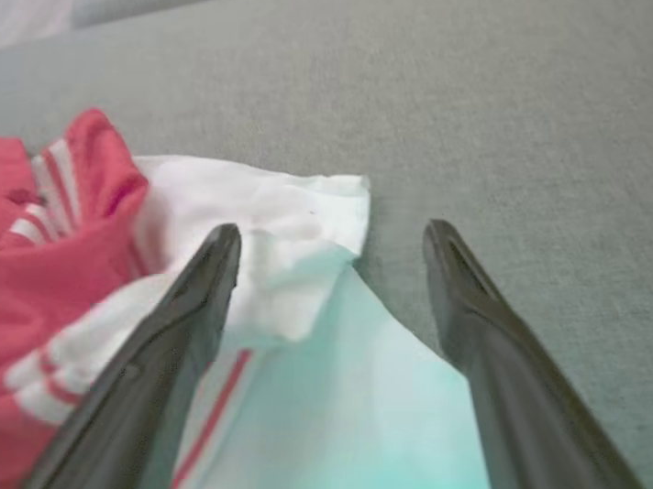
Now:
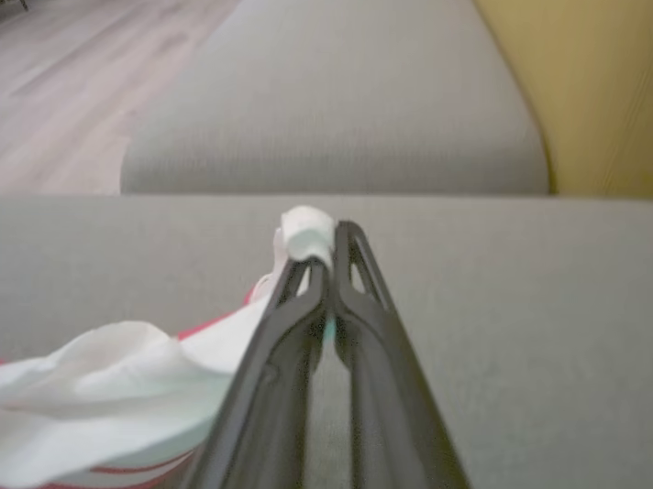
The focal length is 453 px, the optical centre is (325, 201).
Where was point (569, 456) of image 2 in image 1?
[578, 84]
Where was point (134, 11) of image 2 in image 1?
out of view
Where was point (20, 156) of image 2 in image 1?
out of view
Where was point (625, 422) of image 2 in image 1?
[627, 53]
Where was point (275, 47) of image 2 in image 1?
out of view
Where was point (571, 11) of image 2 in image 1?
out of view
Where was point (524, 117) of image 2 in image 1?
out of view
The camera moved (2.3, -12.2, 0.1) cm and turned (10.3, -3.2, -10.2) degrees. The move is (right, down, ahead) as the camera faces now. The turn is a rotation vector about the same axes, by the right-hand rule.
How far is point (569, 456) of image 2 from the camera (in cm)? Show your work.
In image 1: (578, 84)
Lens distortion: small
Without the rotation = (578, 84) rotated by (-10.3, 3.2, 10.2) degrees = (616, 214)
Parallax in y = 214 - 456 = -242 px
Pixels from centre = 214 - 201 = 13 px
Depth = (focal length * move down - pixels from centre * move ahead) / parallax = (453 * (-12.2) - 13 * 0.1) / (-242) = (-5526.6 - 1.3) / (-242) = -5527.9 / (-242) = 22.8 cm
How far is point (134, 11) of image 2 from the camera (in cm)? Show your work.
In image 1: out of view, so can't triangulate
Depth by eye ~ 237.4 cm
